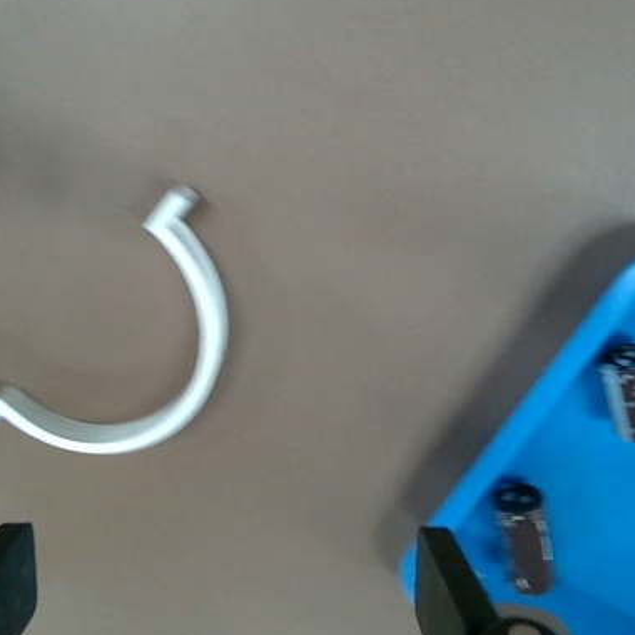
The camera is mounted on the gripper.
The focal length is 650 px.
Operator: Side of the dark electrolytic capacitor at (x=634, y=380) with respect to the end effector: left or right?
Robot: Right
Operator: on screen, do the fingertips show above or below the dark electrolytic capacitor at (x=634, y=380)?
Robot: Below
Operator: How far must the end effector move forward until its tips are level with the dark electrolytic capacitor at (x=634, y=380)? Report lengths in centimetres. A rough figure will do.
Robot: ~17 centimetres
